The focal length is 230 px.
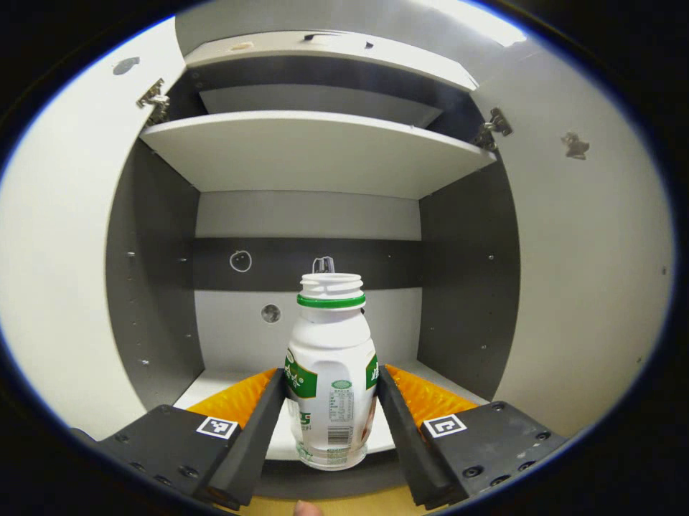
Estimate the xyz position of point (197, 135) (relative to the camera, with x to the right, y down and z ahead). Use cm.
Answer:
(-17.9, -17.7, 20.3)

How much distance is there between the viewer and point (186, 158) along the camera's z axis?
25.2 centimetres

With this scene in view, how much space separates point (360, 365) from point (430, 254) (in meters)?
0.420

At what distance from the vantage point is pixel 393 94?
304 millimetres

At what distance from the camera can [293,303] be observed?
1.464 feet

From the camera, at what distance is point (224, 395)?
3.57 inches

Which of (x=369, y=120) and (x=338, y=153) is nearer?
(x=369, y=120)

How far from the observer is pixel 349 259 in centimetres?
47.8

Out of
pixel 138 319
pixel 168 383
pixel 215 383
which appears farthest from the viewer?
pixel 215 383

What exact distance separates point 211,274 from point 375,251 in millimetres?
350

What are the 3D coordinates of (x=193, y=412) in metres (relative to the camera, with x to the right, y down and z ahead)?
(-0.068, 0.081, 0.064)

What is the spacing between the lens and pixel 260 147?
0.872ft

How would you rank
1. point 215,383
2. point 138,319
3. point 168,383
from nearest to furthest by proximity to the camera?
point 138,319, point 168,383, point 215,383

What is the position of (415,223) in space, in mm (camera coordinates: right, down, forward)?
(169, -94, 525)

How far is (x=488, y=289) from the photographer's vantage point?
31.0cm

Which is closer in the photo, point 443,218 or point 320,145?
point 320,145

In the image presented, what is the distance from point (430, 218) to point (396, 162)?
200 mm

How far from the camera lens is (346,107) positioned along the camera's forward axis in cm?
36.0

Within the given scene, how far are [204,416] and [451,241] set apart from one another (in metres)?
0.454

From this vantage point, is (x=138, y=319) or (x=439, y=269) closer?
(x=138, y=319)

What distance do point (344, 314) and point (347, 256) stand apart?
0.363 m

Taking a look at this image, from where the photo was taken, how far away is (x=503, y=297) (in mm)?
276

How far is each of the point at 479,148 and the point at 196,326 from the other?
0.634m
